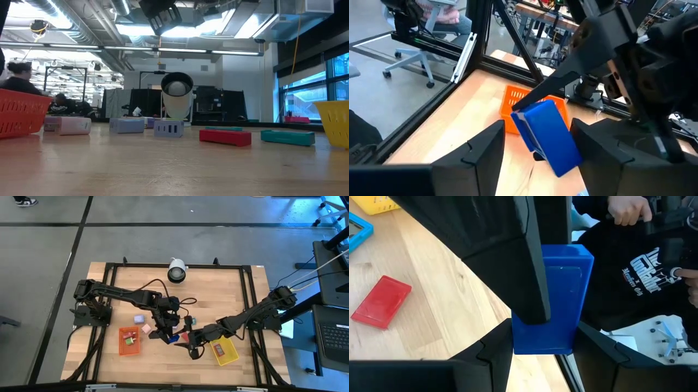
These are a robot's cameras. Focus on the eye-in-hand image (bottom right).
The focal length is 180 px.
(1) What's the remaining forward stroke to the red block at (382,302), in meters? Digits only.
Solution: 0.100
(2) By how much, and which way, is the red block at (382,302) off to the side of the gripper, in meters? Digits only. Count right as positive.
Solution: -0.185
